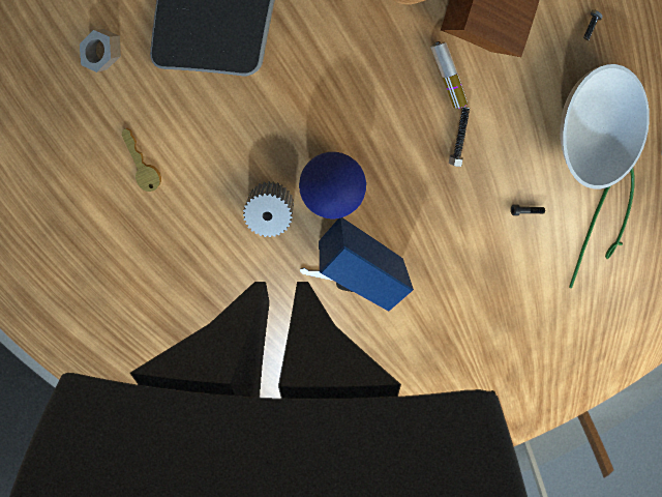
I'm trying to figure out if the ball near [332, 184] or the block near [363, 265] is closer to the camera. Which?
That would be the ball.

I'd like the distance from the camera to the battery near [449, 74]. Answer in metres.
Around 0.184 m.

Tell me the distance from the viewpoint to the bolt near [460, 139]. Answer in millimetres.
212 mm, roughly.

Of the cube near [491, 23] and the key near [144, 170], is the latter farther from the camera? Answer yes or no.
Yes

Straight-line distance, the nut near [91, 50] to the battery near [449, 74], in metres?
~0.237 m

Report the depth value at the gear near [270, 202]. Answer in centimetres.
I'd say 22.0 cm.

